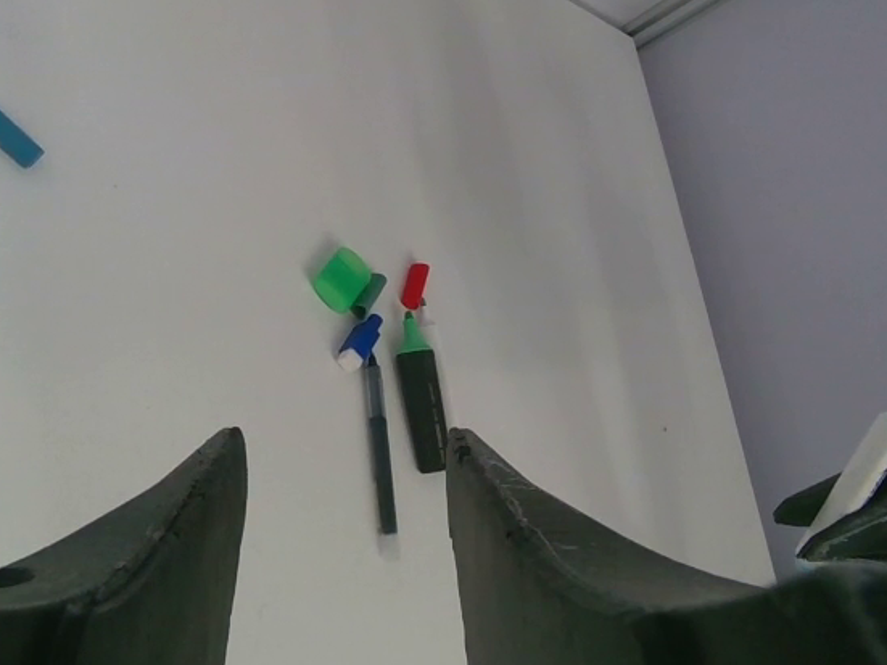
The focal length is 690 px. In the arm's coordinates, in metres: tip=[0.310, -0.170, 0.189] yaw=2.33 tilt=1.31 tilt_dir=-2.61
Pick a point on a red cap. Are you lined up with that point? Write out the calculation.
Red cap: pixel (412, 292)
Going straight down, the gripper lands at: (67, 520)
Offset right in the picture ≈ 0.191 m
Offset up in the picture ≈ 0.154 m
Picture right, in the arm's axes = (cos(yaw), sin(yaw)) = (cos(2.33), sin(2.33)) = (-0.688, 0.725)
Picture up, in the arm's axes = (-sin(yaw), cos(yaw)) = (-0.725, -0.688)
Move = offset right × picture right + offset up × picture up = 0.191 × (-0.688, 0.725) + 0.154 × (-0.725, -0.688) = (-0.243, 0.033) m
New position = tip + move = (0.310, -0.170) + (-0.243, 0.033) = (0.067, -0.137) m
Distance to move = √((-0.243)² + 0.033²) = 0.245 m
Lined up (within 0.02 m)? 0.245 ≥ 0.02, so no
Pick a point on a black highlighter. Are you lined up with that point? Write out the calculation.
Black highlighter: pixel (417, 372)
Going straight down, the gripper lands at: (67, 520)
Offset right in the picture ≈ 0.188 m
Offset up in the picture ≈ 0.098 m
Picture right, in the arm's axes = (cos(yaw), sin(yaw)) = (cos(2.33), sin(2.33)) = (-0.688, 0.725)
Picture up, in the arm's axes = (-sin(yaw), cos(yaw)) = (-0.725, -0.688)
Move = offset right × picture right + offset up × picture up = 0.188 × (-0.688, 0.725) + 0.098 × (-0.725, -0.688) = (-0.200, 0.069) m
New position = tip + move = (0.310, -0.170) + (-0.200, 0.069) = (0.110, -0.101) m
Distance to move = √((-0.200)² + 0.069²) = 0.212 m
Lined up (within 0.02 m)? 0.212 ≥ 0.02, so no
